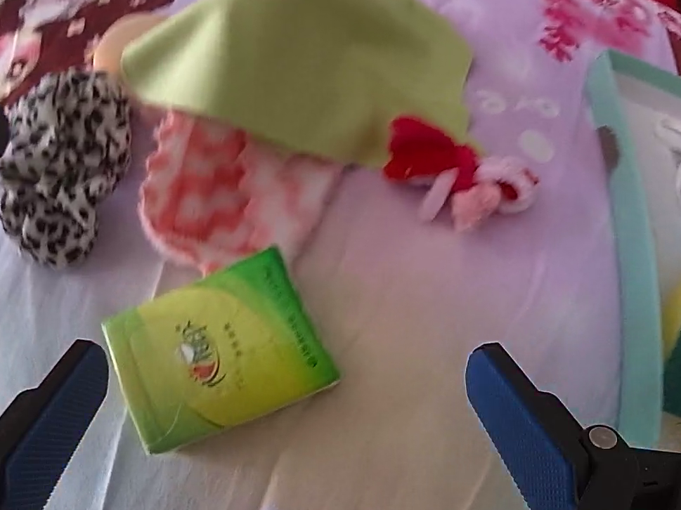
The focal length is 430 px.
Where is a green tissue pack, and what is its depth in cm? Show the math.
Position in the image: (211, 357)
Endpoints: (187, 286), (247, 422)
Size in pixels = sqrt((247 - 187)^2 + (422 - 286)^2) = 149 px
True size: about 4.4 cm
Distance = focal length * true size / size in pixels = 430 * 4.4 / 149 = 12.7 cm
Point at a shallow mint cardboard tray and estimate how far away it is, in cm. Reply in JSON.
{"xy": [636, 84], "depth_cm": 17.6}
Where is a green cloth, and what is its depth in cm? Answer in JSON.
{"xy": [308, 62], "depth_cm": 14.8}
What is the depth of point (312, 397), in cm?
13.5
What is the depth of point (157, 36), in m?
0.136
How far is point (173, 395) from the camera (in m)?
0.117
